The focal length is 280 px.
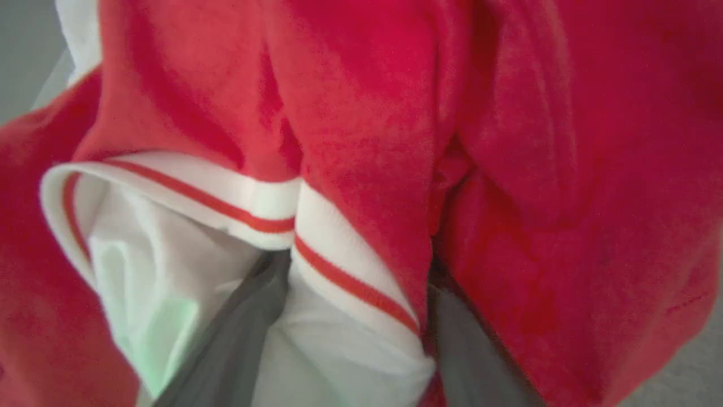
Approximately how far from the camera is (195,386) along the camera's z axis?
5.3cm

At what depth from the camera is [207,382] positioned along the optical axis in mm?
55
